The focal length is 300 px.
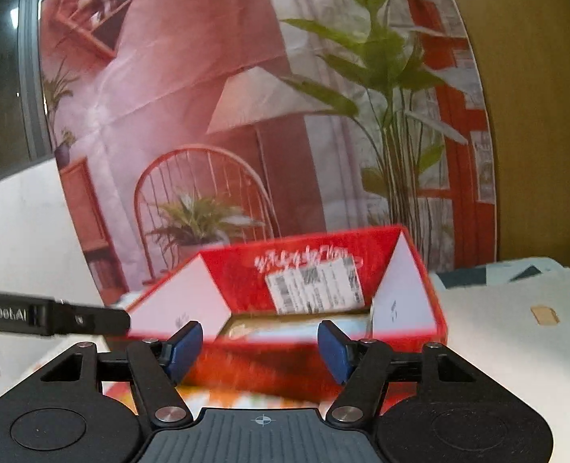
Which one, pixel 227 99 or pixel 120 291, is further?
pixel 120 291

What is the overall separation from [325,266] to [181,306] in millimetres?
204

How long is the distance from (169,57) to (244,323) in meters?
0.650

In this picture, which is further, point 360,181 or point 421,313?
point 360,181

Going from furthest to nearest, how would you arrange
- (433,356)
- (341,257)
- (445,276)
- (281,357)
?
1. (445,276)
2. (341,257)
3. (281,357)
4. (433,356)

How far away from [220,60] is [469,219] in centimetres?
65.2

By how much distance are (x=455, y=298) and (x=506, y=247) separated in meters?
0.281

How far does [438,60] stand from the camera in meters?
0.487

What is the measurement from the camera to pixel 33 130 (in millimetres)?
993

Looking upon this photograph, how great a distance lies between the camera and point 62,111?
75.8cm

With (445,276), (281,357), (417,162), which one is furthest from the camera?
(417,162)

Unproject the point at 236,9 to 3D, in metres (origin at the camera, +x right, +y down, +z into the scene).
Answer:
(-0.098, -0.519, 0.550)

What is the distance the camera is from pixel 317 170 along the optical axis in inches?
25.11

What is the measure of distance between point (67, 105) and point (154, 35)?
41.6 cm

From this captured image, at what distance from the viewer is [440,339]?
163 millimetres

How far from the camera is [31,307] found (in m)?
0.162

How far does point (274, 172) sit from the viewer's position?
2.172 feet

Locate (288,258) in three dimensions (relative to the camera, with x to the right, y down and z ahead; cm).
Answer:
(0.4, 3.8, 42.5)

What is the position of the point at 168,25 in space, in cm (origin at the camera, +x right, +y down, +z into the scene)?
(-28.1, -53.6, 59.5)

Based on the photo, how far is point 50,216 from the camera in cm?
96.4

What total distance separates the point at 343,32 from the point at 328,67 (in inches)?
3.50

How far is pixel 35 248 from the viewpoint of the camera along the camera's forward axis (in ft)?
3.015

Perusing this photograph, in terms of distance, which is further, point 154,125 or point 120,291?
point 120,291
